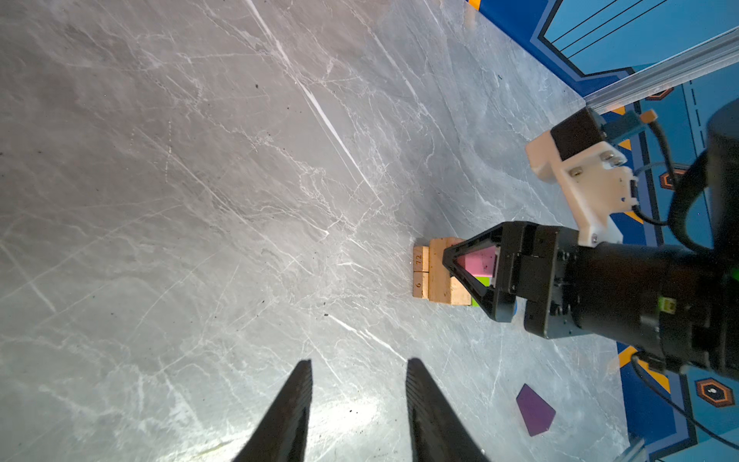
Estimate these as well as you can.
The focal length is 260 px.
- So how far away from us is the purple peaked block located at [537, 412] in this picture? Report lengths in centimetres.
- Looks like 33.4 cm.
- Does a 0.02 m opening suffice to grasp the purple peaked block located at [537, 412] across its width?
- no
